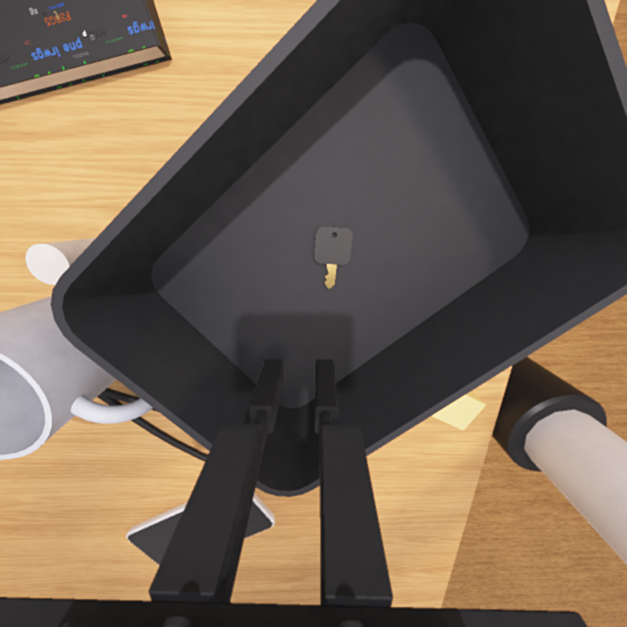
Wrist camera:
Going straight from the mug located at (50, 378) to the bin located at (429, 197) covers 9.8 inches.
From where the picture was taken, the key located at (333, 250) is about 7.8 inches away.
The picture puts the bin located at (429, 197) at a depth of 7.6 inches.
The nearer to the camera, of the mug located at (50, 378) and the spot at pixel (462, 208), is the mug located at (50, 378).
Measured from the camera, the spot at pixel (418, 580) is 13.8 inches away.
